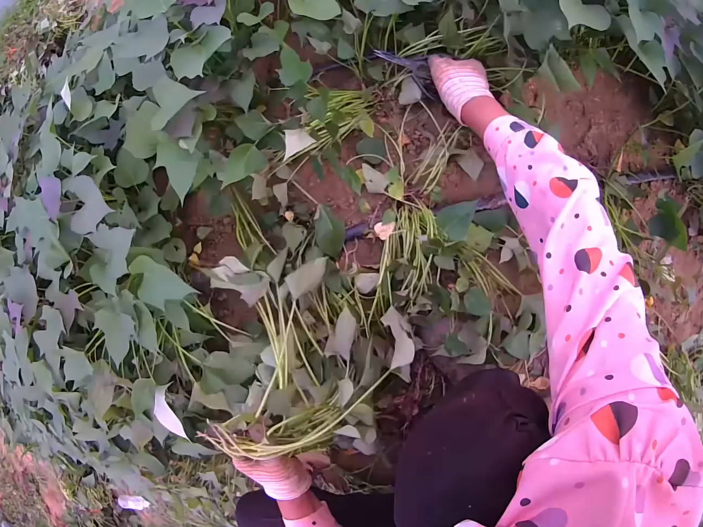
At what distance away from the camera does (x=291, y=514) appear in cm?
32.9

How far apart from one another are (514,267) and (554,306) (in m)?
0.305

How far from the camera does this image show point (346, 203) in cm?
61.0

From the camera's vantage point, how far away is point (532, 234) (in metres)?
0.355

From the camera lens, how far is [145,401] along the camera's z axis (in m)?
0.474

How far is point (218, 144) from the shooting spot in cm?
66.9

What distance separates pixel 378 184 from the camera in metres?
0.564

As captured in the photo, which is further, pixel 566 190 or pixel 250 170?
pixel 250 170

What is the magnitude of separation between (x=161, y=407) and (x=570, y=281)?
1.929ft

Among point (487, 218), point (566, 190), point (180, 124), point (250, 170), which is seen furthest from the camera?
point (487, 218)

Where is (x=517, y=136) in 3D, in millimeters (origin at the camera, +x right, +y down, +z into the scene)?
(205, -155, 350)

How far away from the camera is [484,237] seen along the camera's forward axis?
1.681 ft

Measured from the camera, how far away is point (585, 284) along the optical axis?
22.6 centimetres

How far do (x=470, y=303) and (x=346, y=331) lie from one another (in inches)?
7.37

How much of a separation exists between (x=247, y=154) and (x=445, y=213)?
30.0 cm

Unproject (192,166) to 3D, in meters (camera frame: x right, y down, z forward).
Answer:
(-0.192, -0.122, 0.364)

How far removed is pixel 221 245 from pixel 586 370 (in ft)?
2.367

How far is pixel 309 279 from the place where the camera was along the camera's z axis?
0.445m

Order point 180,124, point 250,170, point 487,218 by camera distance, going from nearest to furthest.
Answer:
point 180,124, point 250,170, point 487,218

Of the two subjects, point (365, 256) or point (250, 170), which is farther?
point (365, 256)

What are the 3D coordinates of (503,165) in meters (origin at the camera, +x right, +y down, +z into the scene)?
(0.189, -0.121, 0.369)

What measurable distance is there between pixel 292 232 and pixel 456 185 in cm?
30.5

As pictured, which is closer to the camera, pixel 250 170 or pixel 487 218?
pixel 250 170
